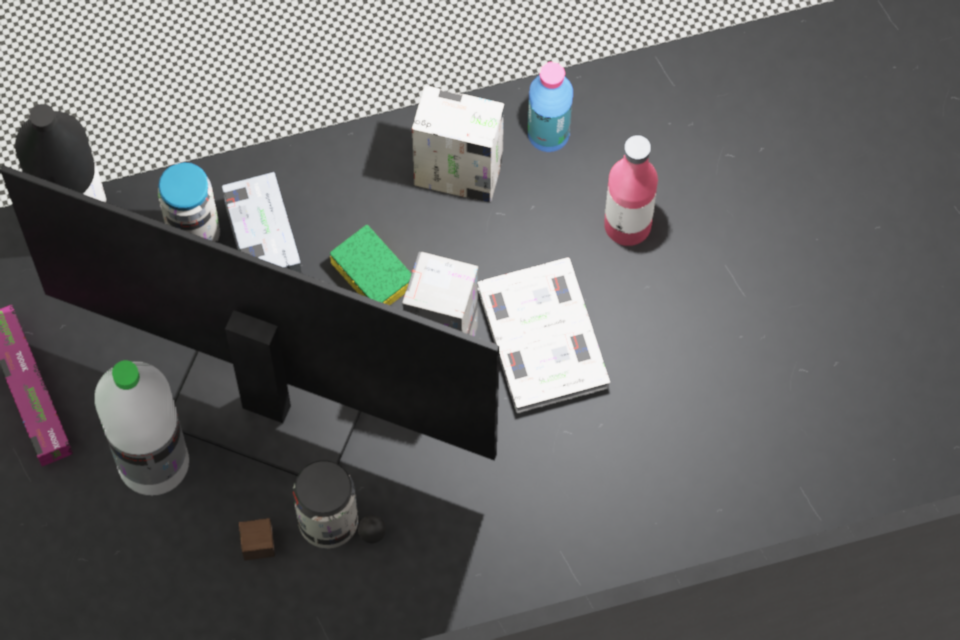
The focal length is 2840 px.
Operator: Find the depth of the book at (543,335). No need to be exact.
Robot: 3.6m
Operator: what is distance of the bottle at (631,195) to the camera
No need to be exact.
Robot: 3.5m
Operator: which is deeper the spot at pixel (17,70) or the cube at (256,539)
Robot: The spot at pixel (17,70)
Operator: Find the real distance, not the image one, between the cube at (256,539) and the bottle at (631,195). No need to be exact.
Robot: 0.6m
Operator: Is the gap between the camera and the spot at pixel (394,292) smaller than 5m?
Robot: Yes
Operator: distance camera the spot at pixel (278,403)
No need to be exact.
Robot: 3.5m
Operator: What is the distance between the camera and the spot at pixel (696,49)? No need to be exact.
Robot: 3.7m
